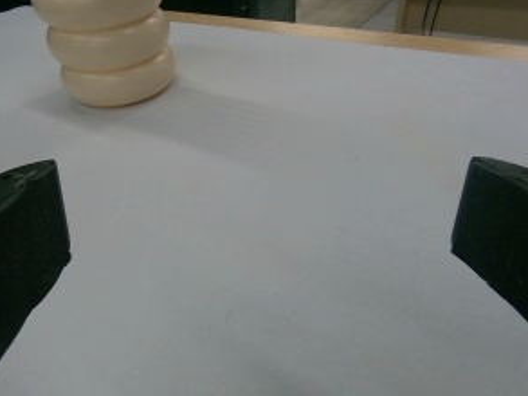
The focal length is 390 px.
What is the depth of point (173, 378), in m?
0.152
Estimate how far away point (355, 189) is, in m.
0.227
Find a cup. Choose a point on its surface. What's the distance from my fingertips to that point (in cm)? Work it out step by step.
Where the fingertips would meet: pixel (262, 209), depth ≈ 11.2 cm
Cup: pixel (112, 38), depth ≈ 29.8 cm
Forward = object depth - fingertip depth = 29.8 - 11.2 = 18.6 cm
Right of the fingertips ≈ -10.0 cm
Down from the fingertips ≈ -11.7 cm
Straight-line distance = √(forward² + right² + down²) = √(18.6² + (-10.0)² + (-11.7)²) = 24.1 cm
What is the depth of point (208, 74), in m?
0.378
